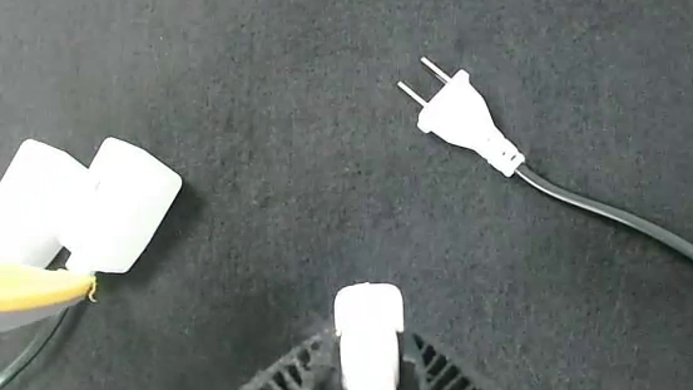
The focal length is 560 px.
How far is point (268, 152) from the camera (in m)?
0.227
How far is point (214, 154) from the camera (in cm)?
23.2
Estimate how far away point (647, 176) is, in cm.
19.5
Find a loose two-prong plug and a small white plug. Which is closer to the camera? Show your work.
Loose two-prong plug: pixel (463, 118), depth ≈ 20.6 cm
Small white plug: pixel (370, 344), depth ≈ 12.4 cm
Depths: 12.4 < 20.6
Closer: small white plug
